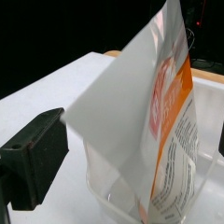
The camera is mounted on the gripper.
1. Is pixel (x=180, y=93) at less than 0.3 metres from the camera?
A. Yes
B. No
A. Yes
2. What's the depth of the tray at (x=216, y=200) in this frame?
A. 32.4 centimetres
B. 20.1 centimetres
B. 20.1 centimetres
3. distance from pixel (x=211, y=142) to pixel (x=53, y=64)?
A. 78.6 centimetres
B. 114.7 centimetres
B. 114.7 centimetres
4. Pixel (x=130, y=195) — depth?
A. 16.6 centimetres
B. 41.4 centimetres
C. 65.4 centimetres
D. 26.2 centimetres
A. 16.6 centimetres
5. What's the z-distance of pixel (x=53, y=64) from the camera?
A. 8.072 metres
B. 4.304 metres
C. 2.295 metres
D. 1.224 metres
D. 1.224 metres
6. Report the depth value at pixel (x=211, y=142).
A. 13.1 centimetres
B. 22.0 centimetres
B. 22.0 centimetres
